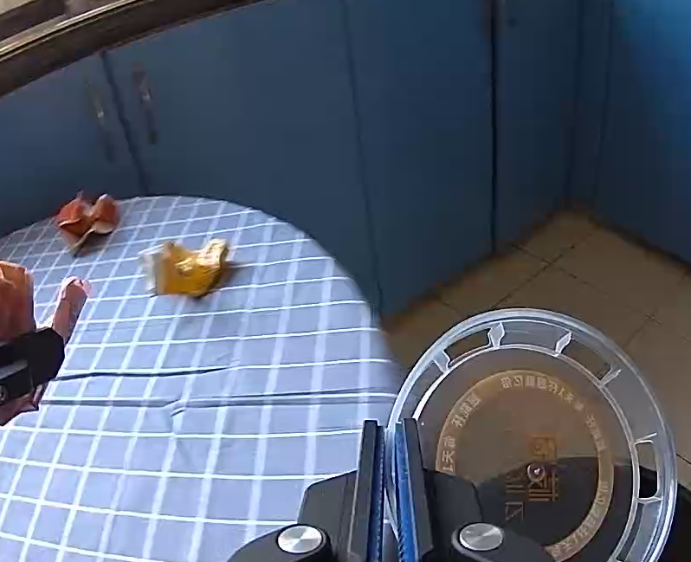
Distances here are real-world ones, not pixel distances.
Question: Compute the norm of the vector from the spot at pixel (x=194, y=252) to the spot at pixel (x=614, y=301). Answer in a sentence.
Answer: The straight-line distance between the spot at pixel (x=194, y=252) and the spot at pixel (x=614, y=301) is 105.7 centimetres.

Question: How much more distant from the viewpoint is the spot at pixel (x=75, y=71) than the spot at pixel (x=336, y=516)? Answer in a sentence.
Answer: Along the optical axis, the spot at pixel (x=75, y=71) lies beyond the spot at pixel (x=336, y=516) by 47.8 centimetres.

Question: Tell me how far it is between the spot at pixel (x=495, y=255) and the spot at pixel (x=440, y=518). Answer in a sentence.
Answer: The distance from the spot at pixel (x=495, y=255) to the spot at pixel (x=440, y=518) is 131.1 centimetres.

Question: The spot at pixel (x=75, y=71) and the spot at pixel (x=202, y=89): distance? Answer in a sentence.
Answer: The spot at pixel (x=75, y=71) and the spot at pixel (x=202, y=89) are 18.2 centimetres apart.

